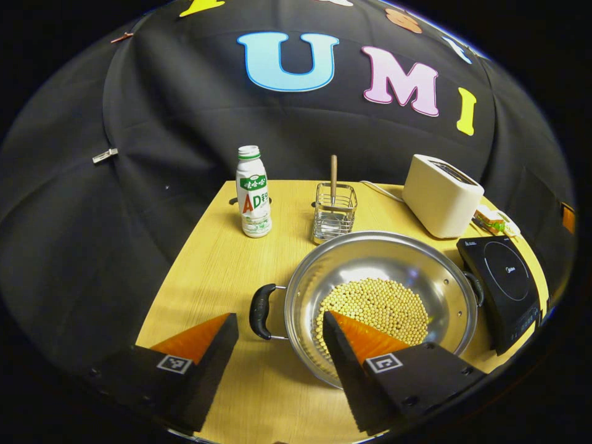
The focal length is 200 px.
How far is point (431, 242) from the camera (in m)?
0.37
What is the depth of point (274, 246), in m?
0.37
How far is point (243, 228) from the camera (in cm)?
39.4
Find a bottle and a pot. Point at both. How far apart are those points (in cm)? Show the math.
Bottle: pixel (253, 192), depth ≈ 33.4 cm
Pot: pixel (378, 271), depth ≈ 29.1 cm
Offset in the image plane ≈ 25.8 cm
Depth offset = 33.4 - 29.1 = 4.3 cm
Distance = √(offset in the image plane² + depth offset²) = √(25.8² + 4.3²) = 26.2 cm
